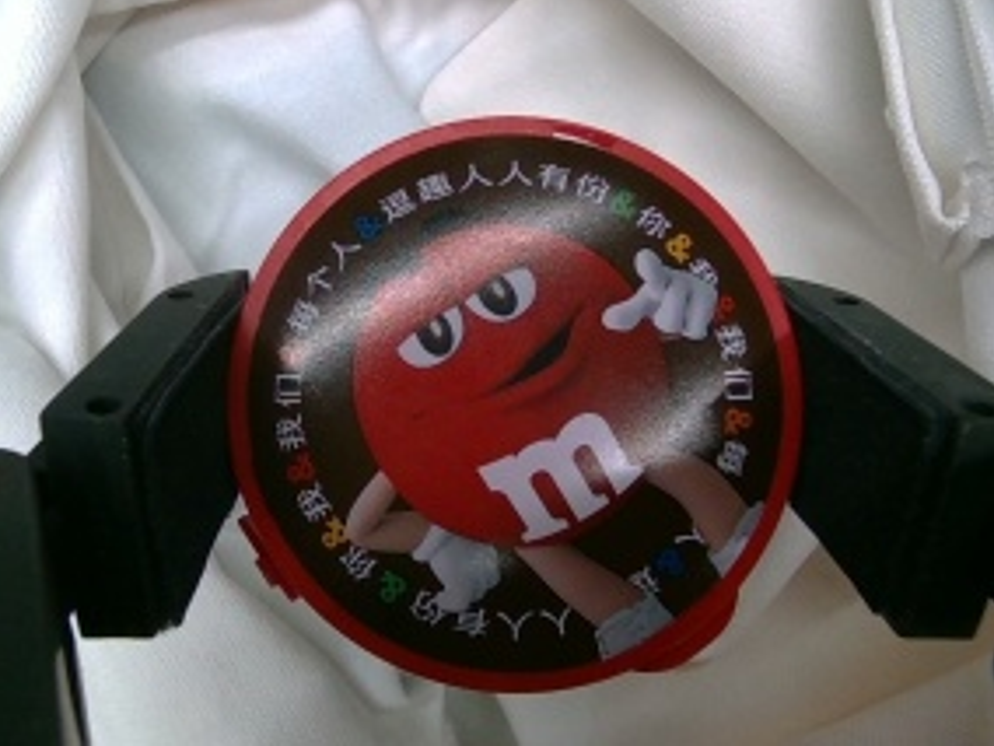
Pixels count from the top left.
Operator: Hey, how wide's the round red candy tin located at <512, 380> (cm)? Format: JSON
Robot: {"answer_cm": 6.1}
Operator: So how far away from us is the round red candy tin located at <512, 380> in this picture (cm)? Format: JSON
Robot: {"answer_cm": 7.9}
